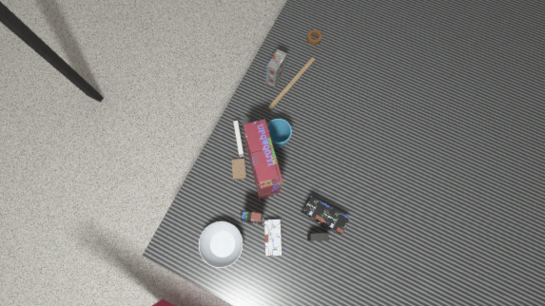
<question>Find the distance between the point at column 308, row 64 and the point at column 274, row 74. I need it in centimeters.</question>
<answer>17.8</answer>
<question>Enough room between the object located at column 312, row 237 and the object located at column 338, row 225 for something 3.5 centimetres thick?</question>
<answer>no</answer>
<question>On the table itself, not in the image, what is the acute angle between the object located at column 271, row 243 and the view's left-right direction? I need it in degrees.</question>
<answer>88</answer>
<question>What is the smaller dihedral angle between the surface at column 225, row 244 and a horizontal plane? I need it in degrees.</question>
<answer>0</answer>
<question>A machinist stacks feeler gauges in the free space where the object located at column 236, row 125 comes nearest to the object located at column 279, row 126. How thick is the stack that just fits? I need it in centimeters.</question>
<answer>8.4</answer>
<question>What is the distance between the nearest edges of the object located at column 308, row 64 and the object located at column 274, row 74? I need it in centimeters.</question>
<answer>3.1</answer>
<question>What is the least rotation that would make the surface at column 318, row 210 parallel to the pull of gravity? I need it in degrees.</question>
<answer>90</answer>
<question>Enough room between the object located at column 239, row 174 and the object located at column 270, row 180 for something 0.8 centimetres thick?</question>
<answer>yes</answer>
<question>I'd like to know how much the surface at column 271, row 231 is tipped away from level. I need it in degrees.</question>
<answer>0</answer>
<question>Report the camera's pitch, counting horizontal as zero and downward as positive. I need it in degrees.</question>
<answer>75</answer>
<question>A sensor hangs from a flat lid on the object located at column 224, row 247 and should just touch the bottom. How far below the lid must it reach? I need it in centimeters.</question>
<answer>5.5</answer>
